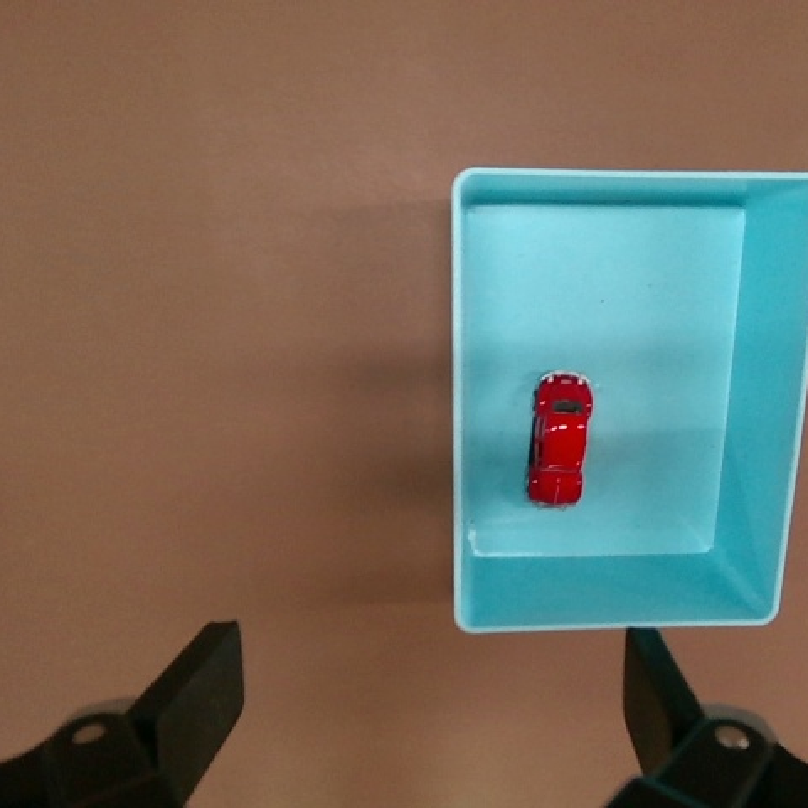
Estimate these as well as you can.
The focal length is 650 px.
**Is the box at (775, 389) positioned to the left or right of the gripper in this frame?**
Right for the box.

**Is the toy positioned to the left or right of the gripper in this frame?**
Right for the toy.

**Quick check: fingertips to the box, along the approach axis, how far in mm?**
I'd say 312 millimeters.

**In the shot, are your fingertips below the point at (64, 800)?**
No.

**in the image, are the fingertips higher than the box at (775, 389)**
No.

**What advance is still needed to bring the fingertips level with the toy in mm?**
Estimated 335 millimeters.

